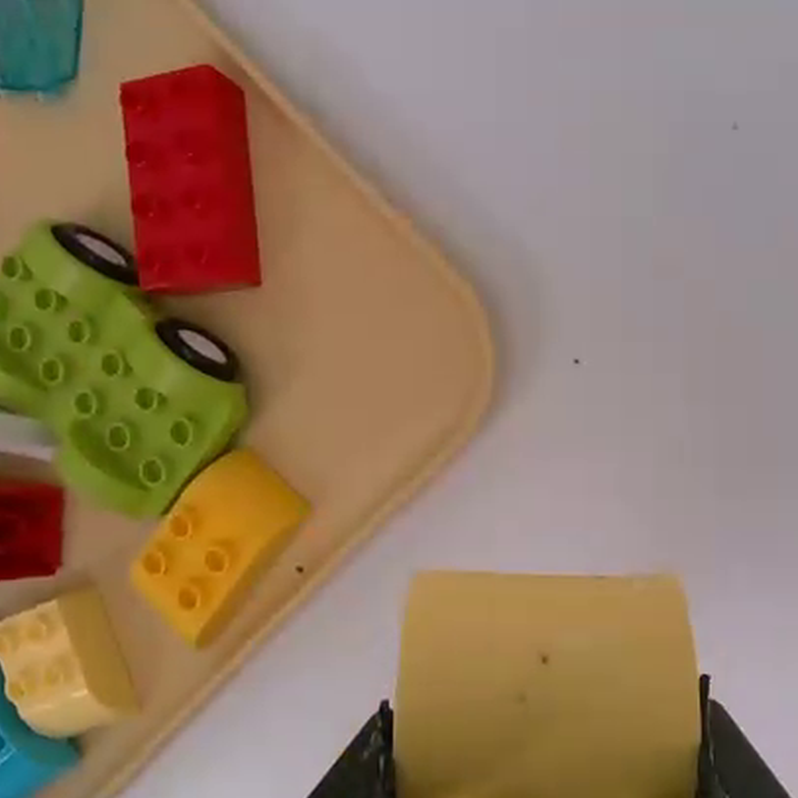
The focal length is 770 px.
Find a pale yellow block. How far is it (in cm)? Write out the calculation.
Pixel: (545, 694)
Opposite edges: (396, 755), (696, 755)
Apparent size = 696 − 396 = 300 px
Real size ≈ 3.1 cm
Distance = focal length × real size ÷ apparent size = 770 × 3.1 ÷ 300 = 8.0 cm
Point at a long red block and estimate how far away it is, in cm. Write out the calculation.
Pixel: (187, 142)
Opposite edges: (179, 71), (202, 292)
Apparent size = √((202 − 179)² + (292 − 71)²) = 222 px
Real size ≈ 6.7 cm
Distance = focal length × real size ÷ apparent size = 770 × 6.7 ÷ 222 = 23.2 cm
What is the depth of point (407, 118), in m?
0.237
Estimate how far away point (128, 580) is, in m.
0.272
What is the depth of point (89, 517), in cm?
27.3
